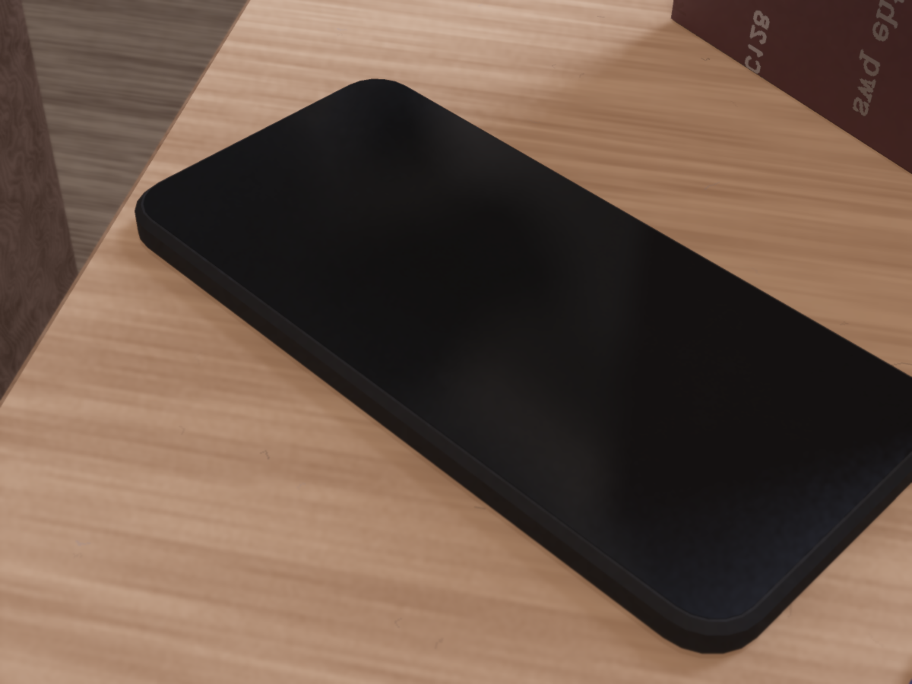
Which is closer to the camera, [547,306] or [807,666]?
[807,666]

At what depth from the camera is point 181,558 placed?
0.235 meters

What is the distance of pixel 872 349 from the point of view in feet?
0.908

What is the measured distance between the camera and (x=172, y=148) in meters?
0.320

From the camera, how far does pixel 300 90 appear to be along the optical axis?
1.111 ft

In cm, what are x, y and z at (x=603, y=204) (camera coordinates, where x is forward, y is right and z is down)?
(29.5, 3.1, -2.9)

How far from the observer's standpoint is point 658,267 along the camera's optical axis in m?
0.281

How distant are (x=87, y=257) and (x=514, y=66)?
1.089m

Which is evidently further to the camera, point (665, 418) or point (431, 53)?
point (431, 53)

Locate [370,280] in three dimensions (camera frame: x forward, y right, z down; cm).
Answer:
(27.6, -1.7, -1.2)

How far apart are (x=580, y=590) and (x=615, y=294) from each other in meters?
0.066

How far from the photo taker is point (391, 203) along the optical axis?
0.964 ft

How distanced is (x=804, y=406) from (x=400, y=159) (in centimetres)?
10.4

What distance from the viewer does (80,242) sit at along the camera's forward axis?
54.66 inches

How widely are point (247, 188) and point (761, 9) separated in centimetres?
13.3

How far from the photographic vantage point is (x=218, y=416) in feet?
0.851

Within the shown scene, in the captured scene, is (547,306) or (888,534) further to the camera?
(547,306)
